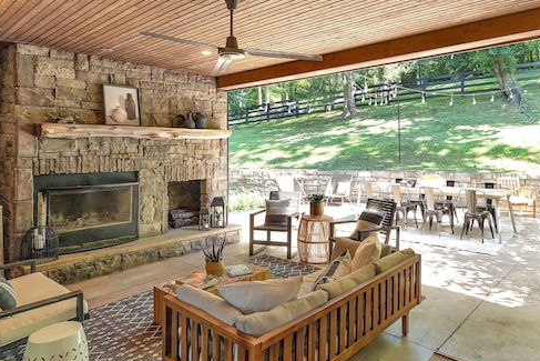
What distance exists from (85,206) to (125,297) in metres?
1.72

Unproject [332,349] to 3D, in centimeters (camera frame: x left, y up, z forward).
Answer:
(-38, -104, 230)

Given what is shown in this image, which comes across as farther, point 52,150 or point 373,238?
point 52,150

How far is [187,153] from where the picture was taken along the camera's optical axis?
20.4ft

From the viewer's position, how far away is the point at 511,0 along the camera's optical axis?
3.15 m

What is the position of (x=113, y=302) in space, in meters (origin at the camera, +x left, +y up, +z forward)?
(1.63, -1.27, 3.95)

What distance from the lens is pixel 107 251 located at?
4.92m

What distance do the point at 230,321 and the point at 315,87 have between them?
1803 centimetres

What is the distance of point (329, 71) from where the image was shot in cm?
509

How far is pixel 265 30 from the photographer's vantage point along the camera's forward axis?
159 inches

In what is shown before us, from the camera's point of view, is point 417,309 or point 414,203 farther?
point 414,203

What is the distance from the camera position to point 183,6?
331cm

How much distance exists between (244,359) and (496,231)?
6.59 metres

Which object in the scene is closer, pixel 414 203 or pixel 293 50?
pixel 293 50

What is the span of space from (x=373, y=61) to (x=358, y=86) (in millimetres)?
13043

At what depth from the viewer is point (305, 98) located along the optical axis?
62.4 ft

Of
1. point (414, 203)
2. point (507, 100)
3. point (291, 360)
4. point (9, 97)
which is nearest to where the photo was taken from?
point (291, 360)

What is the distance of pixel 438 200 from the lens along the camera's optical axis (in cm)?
740

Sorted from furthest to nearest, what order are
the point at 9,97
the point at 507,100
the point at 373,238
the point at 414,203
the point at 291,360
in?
1. the point at 507,100
2. the point at 414,203
3. the point at 9,97
4. the point at 373,238
5. the point at 291,360

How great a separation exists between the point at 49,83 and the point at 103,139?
3.01 ft

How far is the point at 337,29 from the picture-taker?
156 inches

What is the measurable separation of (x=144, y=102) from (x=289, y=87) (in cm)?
1501

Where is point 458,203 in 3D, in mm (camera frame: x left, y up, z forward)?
(-4588, -567, 9023)
